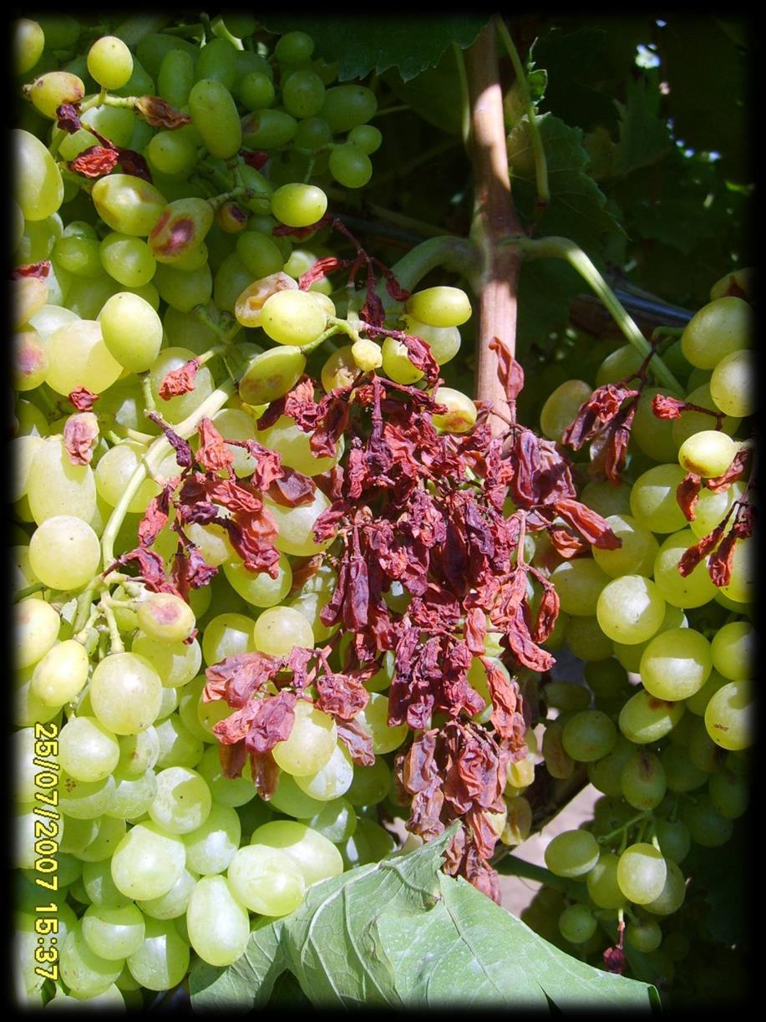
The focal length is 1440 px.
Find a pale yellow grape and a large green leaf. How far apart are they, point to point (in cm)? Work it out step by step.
Pale yellow grape: at (35, 175), depth ≈ 38.9 cm
Large green leaf: at (411, 948), depth ≈ 39.2 cm
Offset across the image ≈ 23.2 cm
Depth offset = 39.2 - 38.9 = 0.3 cm
Straight-line distance = √(offset across the image² + depth offset²) = √(23.2² + 0.3²) = 23.2 cm
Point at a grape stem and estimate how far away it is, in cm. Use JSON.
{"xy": [490, 221], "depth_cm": 46.0}
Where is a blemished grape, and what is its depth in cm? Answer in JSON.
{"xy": [732, 715], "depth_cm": 41.6}
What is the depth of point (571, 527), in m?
0.43
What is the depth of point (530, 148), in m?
0.48
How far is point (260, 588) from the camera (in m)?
0.40
